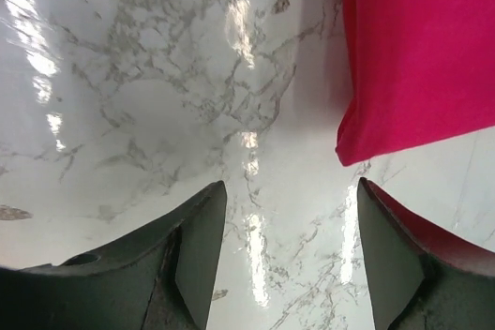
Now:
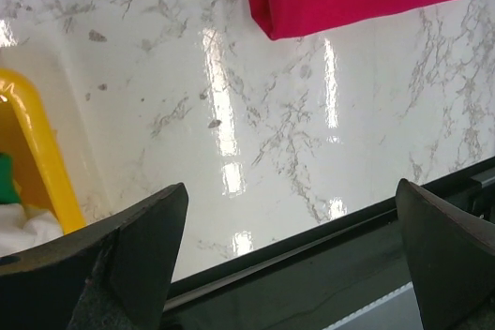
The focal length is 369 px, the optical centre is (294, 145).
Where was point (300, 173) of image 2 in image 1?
[336, 326]
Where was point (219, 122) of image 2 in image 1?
[225, 292]
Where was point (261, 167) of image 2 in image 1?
[282, 329]
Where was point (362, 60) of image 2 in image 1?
[448, 184]
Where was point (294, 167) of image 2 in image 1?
[329, 321]
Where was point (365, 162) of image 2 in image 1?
hidden
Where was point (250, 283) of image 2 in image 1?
out of view
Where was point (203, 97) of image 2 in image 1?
hidden
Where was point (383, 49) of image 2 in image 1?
[481, 166]
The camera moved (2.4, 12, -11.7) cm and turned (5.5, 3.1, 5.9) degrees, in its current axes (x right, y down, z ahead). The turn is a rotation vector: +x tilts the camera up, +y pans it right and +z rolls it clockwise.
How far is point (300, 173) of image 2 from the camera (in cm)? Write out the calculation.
In image 1: (336, 326)
Lens distortion: small
Corrected for the turn = (336, 326) rotated by (-5.5, -3.1, -5.9) degrees = (339, 366)
Shift in y = 366 - 173 = 193 px
Pixels from centre = 366 - 145 = 221 px
Depth = (focal length * move down - pixels from centre * move ahead) / shift = (369 * 12 - 221 * (-11.7)) / 193 = (4428 - (-2585.7)) / 193 = 7013.7 / 193 = 36.3 cm
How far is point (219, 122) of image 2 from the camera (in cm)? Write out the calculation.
In image 1: (225, 292)
Lens distortion: small
Corrected for the turn = (225, 292) rotated by (-5.5, -3.1, -5.9) degrees = (219, 345)
Shift in y = 345 - 122 = 223 px
Pixels from centre = 345 - 145 = 200 px
Depth = (focal length * move down - pixels from centre * move ahead) / shift = (369 * 12 - 200 * (-11.7)) / 223 = (4428 - (-2340)) / 223 = 6768 / 223 = 30.3 cm
